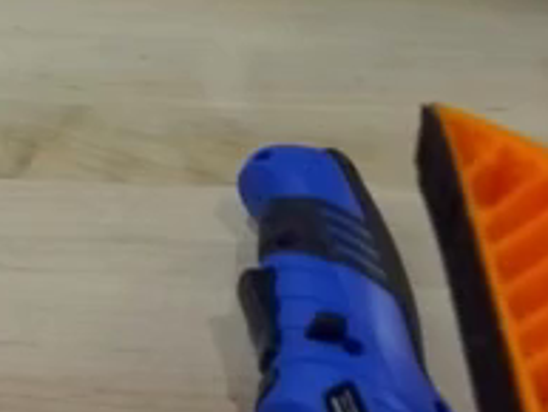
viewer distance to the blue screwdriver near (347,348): 310 mm
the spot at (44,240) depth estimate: 381 mm
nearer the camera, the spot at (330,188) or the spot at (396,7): the spot at (330,188)
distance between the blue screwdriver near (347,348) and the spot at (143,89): 177 mm
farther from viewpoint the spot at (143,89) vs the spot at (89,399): the spot at (143,89)
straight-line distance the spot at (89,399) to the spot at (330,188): 105 mm
